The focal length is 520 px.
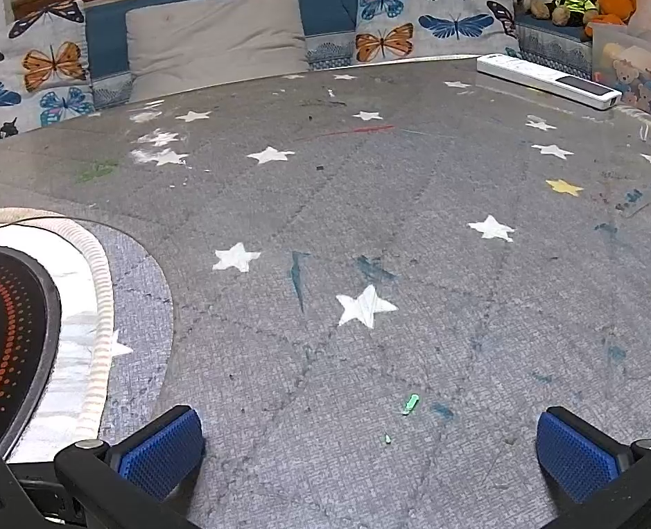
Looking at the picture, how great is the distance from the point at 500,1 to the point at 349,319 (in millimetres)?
1907

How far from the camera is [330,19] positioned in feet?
5.805

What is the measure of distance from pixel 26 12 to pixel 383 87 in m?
1.887

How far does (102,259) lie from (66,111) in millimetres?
1478

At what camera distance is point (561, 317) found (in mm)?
191

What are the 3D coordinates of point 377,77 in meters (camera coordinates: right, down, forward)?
(0.049, -0.188, 0.493)

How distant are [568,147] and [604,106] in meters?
0.130

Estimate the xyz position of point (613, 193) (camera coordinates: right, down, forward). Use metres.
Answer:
(0.175, -0.046, 0.280)

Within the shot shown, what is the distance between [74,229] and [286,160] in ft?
0.454

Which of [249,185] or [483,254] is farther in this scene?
[249,185]

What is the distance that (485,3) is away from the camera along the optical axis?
66.41 inches

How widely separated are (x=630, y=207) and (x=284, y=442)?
9.41 inches

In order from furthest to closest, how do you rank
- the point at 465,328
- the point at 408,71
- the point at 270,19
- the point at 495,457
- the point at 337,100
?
1. the point at 270,19
2. the point at 408,71
3. the point at 337,100
4. the point at 465,328
5. the point at 495,457

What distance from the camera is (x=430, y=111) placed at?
0.403 m

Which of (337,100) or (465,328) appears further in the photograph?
(337,100)

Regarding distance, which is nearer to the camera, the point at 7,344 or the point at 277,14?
the point at 7,344

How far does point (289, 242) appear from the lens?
0.809 feet

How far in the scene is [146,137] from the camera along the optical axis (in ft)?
1.261

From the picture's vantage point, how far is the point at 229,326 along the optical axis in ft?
0.652

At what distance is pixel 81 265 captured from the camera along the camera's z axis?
24.4 centimetres

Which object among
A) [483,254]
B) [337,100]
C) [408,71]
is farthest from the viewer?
[408,71]

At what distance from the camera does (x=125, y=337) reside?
19.7 centimetres

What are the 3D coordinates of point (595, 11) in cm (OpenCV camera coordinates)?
(95.6, -94.0, 153.6)
